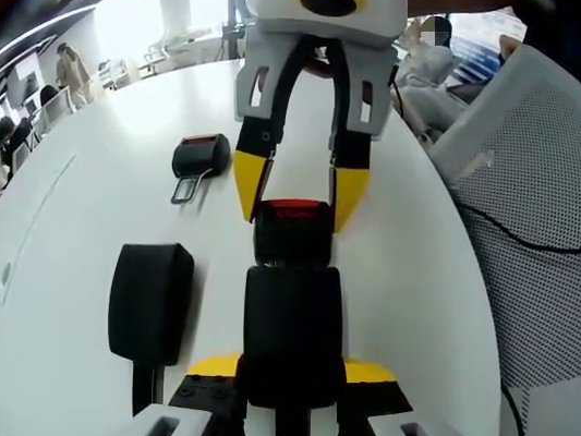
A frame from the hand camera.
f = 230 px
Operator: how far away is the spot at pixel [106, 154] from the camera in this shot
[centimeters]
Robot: 24.9 centimetres
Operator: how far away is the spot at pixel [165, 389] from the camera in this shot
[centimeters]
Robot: 9.5 centimetres
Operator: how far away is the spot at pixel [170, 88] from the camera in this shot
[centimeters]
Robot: 39.4 centimetres
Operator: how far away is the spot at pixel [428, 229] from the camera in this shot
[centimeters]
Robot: 18.0 centimetres
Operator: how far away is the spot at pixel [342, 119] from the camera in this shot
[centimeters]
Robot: 13.1 centimetres
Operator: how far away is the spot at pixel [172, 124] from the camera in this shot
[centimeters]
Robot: 28.0 centimetres
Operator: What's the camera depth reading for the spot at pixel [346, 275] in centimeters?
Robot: 15.1 centimetres
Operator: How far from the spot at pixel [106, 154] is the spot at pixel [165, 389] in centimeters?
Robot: 31.8 centimetres
